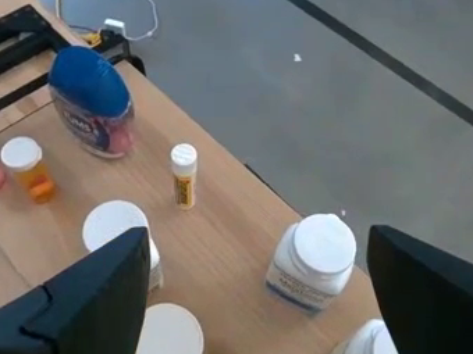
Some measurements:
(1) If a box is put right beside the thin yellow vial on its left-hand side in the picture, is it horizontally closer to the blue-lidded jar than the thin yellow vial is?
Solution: Yes.
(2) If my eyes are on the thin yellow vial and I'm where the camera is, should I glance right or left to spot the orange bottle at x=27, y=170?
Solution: Left.
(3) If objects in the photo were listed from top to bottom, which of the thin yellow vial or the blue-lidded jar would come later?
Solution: The thin yellow vial.
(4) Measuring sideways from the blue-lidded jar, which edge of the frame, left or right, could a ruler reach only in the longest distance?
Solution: Right.
